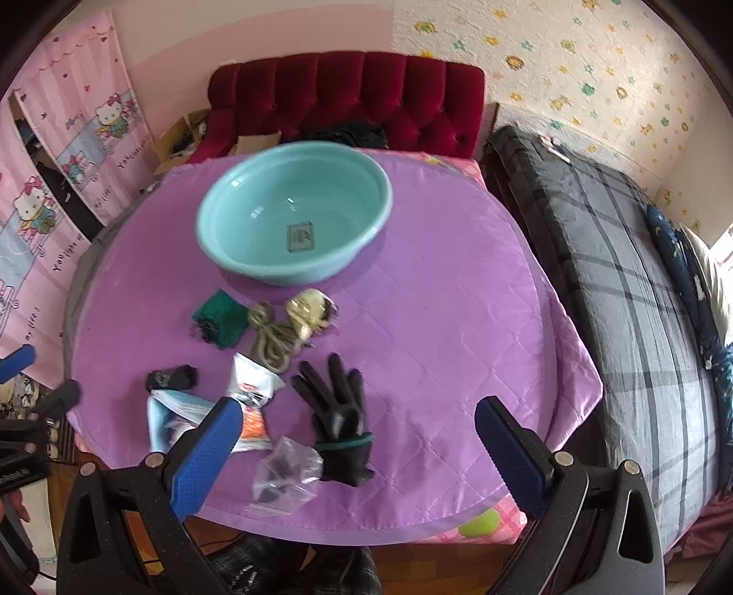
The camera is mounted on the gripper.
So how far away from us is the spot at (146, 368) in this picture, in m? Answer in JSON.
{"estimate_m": 0.326}

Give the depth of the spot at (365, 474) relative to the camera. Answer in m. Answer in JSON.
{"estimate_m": 0.242}

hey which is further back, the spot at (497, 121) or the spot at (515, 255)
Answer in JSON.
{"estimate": "spot at (497, 121)"}

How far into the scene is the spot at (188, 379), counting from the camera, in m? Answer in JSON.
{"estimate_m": 0.305}

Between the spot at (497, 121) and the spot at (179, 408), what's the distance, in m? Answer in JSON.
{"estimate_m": 1.595}

